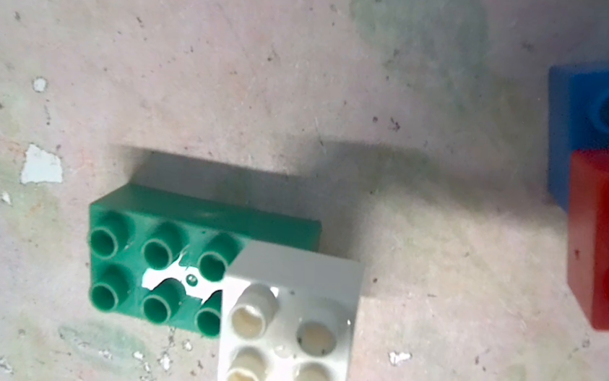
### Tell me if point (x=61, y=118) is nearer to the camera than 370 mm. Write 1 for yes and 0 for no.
1

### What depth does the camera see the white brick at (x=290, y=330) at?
about 111 mm

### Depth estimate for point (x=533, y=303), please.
about 140 mm

